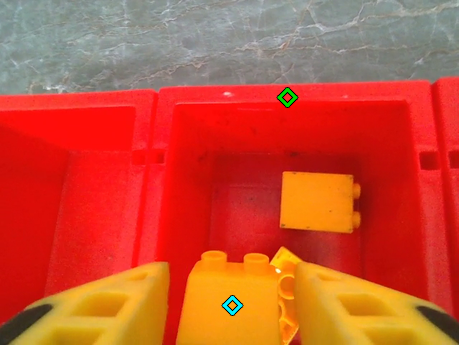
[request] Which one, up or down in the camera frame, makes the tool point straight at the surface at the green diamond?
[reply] Up.
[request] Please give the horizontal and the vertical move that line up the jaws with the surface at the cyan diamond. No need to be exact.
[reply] Left by 0 millimetres, down by 6 millimetres.
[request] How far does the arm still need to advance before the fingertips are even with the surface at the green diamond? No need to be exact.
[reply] Approximately 55 millimetres.
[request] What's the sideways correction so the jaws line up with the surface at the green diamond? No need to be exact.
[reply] Right by 24 millimetres.
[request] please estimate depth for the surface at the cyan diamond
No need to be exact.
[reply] Approximately 90 millimetres.
